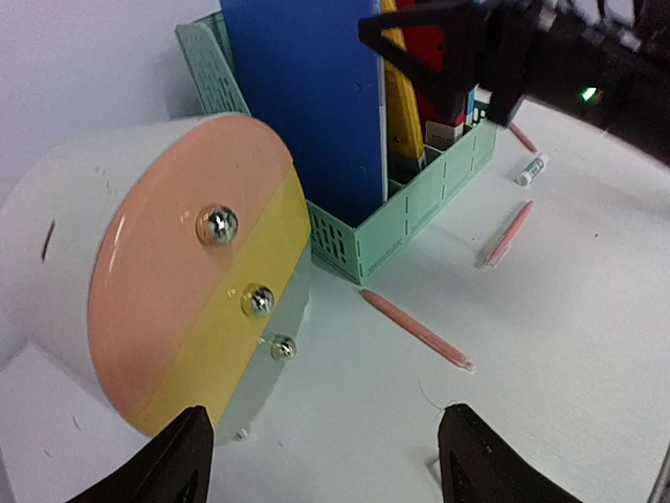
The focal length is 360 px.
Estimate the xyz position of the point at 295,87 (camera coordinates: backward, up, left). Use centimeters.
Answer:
(-33.3, 15.8, 2.9)

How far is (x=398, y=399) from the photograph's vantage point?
0.31 meters

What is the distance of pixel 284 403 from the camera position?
1.052 ft

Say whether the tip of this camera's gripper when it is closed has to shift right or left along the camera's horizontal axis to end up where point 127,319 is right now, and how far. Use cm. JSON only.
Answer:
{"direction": "left", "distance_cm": 9.3}

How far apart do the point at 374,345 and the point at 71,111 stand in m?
0.47

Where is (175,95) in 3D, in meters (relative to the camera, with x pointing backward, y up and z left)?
(-0.462, 0.219, 0.219)

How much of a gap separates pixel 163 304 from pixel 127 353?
1.28 inches

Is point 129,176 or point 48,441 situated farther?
point 48,441

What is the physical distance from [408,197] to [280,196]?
169 mm

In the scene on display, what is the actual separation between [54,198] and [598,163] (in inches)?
27.98

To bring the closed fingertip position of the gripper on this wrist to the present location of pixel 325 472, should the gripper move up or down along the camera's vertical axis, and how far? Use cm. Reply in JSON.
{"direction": "down", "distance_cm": 14.6}

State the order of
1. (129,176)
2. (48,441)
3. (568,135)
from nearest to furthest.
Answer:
(129,176)
(48,441)
(568,135)

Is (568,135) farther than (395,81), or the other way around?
(568,135)

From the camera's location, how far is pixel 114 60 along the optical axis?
369mm

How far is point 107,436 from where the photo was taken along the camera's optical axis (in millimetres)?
311

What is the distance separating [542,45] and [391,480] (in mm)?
331

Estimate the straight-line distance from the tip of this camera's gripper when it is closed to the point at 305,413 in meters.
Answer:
0.24

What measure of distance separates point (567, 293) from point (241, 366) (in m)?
0.35

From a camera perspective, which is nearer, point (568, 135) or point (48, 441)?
point (48, 441)

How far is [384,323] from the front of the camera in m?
0.36

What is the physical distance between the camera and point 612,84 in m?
0.13

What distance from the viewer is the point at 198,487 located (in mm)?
78

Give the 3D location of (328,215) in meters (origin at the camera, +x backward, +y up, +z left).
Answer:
(-0.358, 0.030, -0.003)

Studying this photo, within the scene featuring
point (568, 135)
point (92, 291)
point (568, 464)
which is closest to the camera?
point (92, 291)

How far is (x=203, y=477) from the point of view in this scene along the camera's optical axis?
83 millimetres

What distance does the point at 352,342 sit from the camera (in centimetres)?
35.6

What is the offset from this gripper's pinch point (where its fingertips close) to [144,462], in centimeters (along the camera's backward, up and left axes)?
(3.2, 0.6, 3.9)
